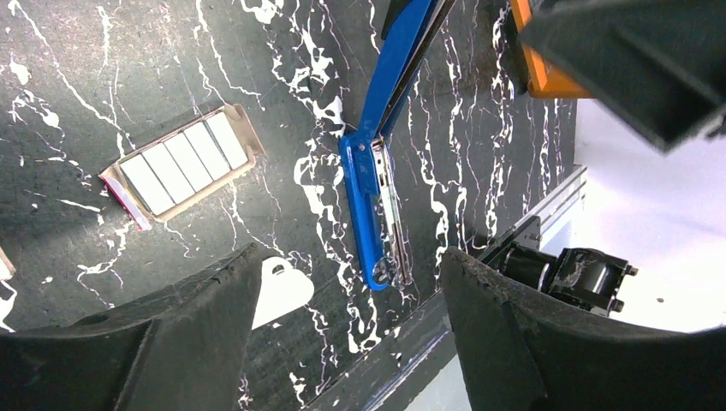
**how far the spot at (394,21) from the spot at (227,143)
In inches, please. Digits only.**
4.9

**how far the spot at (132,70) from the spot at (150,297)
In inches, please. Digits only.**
6.2

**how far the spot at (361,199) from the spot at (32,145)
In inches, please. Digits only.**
8.4

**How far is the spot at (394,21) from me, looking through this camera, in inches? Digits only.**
8.5

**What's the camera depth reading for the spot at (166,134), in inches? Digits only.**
8.3

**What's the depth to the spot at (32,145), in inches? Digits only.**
6.9

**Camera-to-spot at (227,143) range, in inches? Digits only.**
9.1

